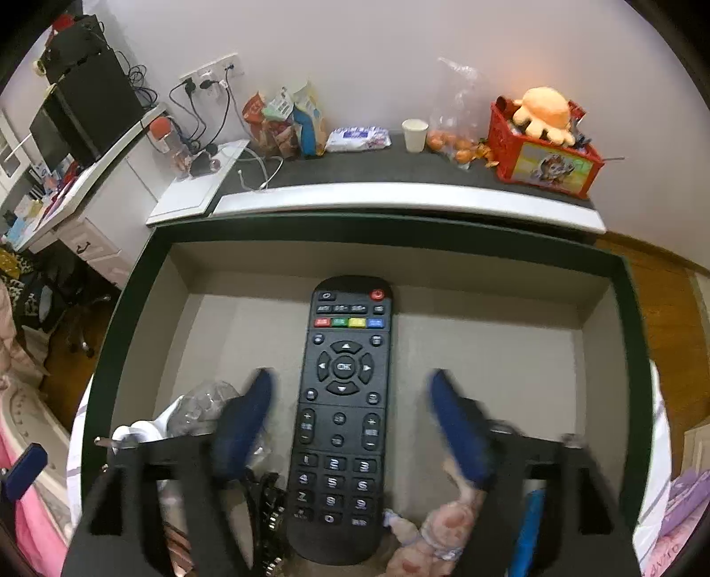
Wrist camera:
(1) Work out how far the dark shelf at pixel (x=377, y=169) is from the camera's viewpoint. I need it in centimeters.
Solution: Approx. 68.7 centimeters.
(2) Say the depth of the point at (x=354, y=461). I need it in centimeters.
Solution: Approx. 10.5 centimeters.
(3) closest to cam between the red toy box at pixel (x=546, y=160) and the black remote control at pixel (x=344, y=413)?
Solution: The black remote control.
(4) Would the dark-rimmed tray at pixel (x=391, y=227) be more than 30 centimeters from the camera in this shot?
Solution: No.
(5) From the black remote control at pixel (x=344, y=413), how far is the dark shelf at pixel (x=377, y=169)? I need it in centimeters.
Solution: Approx. 71.2 centimeters.
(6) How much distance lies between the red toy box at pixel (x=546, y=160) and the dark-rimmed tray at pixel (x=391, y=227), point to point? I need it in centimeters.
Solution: Approx. 73.8 centimeters.
